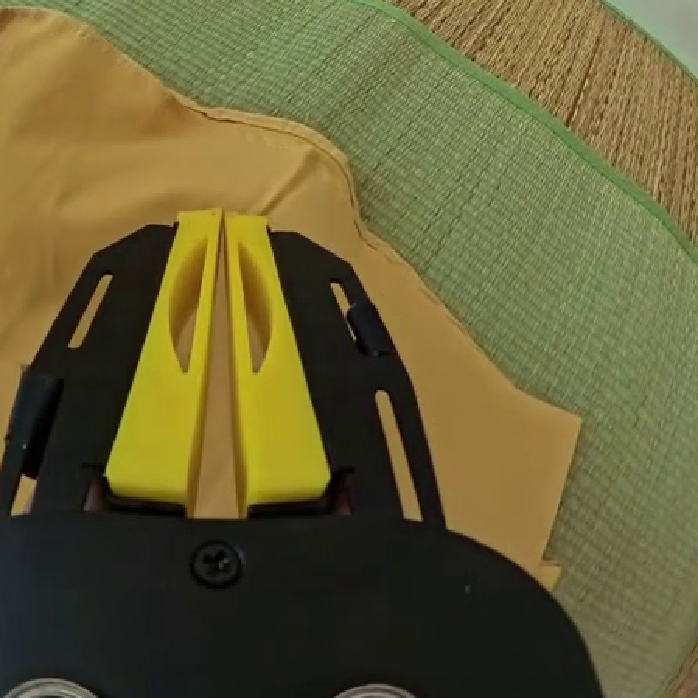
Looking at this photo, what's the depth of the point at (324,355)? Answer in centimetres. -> Approx. 8.4 cm.
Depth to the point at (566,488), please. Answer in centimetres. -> Approx. 25.2 cm.
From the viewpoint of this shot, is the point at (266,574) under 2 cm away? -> No.
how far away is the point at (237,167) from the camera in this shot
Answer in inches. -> Approx. 8.6 in.
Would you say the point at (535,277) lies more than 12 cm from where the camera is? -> Yes.
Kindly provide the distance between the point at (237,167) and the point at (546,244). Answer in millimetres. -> Approx. 205 mm.
